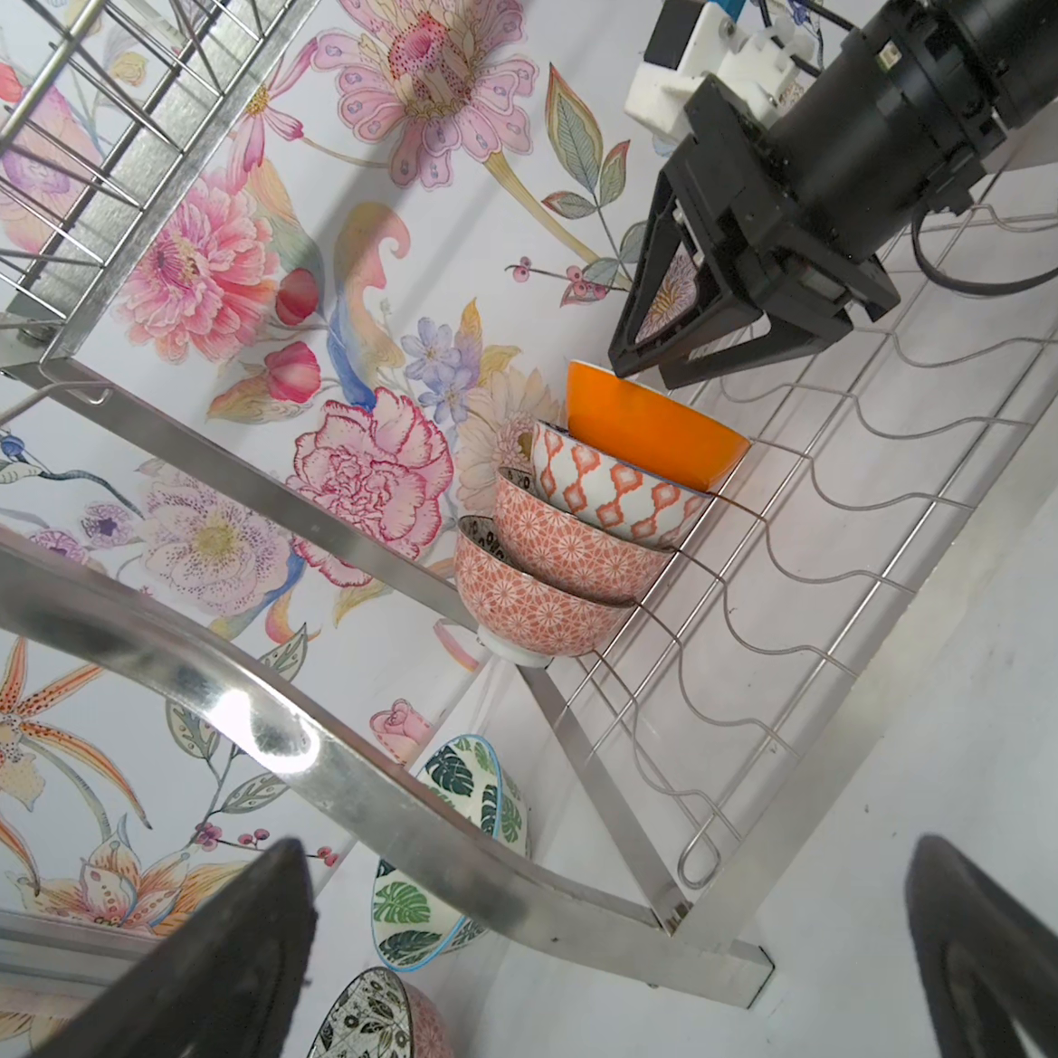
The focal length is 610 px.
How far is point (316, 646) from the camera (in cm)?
53.6
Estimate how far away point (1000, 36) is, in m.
0.164
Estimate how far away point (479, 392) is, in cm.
52.3
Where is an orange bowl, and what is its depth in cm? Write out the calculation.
Location: (628, 420)
Edges: (568, 392), (731, 468)
Size in pixels = √((731 - 568)² + (468 - 392)²) = 180 px
Real size ≈ 9.6 cm
Depth = focal length × real size / size in pixels = 610 × 9.6 / 180 = 32.5 cm
